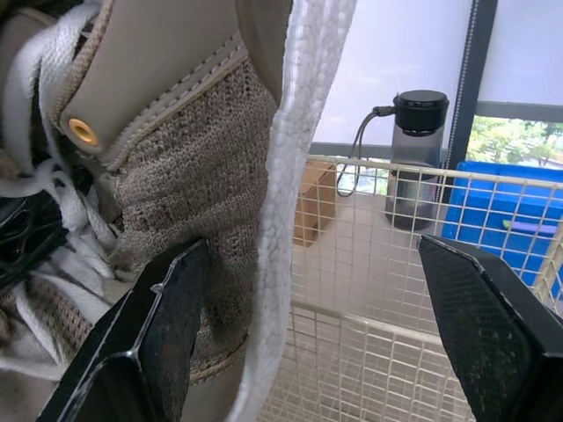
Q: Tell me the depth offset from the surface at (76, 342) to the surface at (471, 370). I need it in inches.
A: Estimated -1.1 inches.
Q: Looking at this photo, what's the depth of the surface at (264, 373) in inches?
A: Approximately 4.5 inches.
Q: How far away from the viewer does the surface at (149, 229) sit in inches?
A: 3.8 inches, roughly.
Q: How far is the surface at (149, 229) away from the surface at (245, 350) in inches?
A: The distance is about 1.9 inches.
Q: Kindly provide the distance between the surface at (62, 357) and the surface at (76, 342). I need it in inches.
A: approx 0.2 inches
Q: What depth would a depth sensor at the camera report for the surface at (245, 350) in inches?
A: I'd estimate 4.3 inches.
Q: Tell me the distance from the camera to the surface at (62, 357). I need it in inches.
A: Maybe 4.0 inches.
